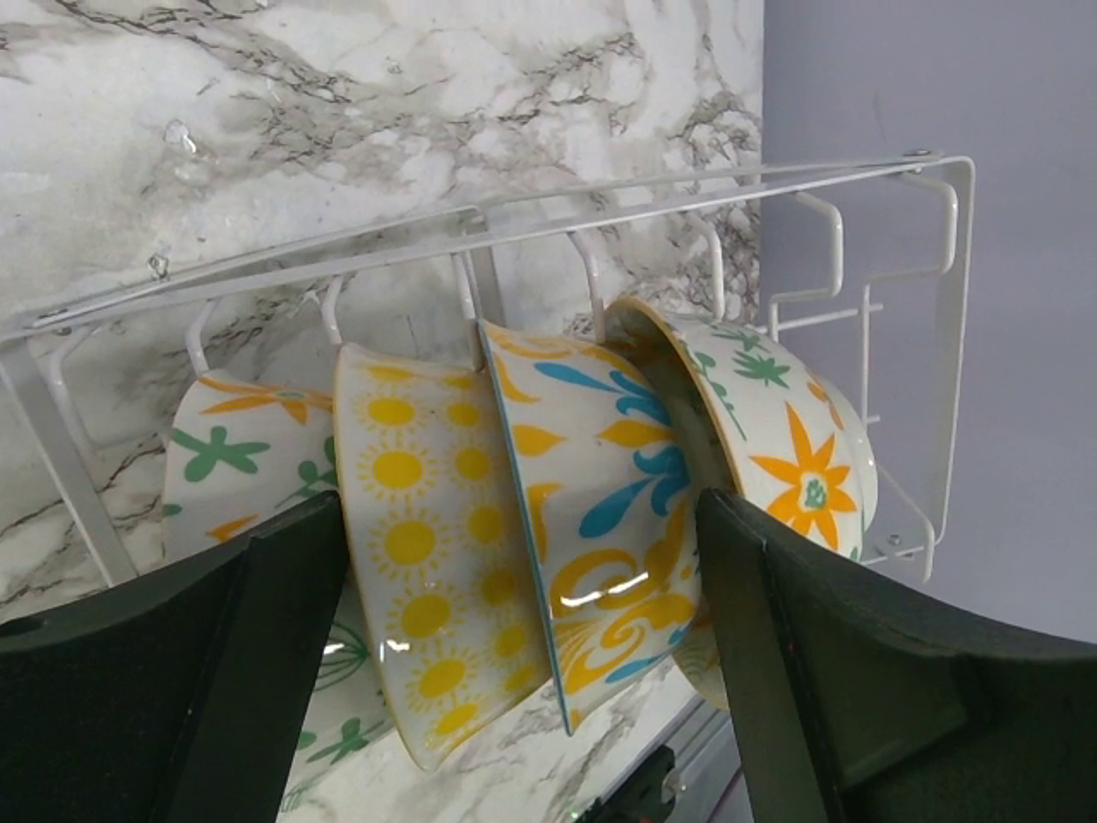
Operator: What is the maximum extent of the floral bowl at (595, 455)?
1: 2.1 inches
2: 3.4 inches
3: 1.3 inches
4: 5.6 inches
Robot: 2
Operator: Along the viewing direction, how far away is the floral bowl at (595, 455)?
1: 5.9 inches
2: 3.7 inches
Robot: 1
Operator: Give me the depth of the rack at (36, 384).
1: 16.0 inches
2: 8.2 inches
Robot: 2
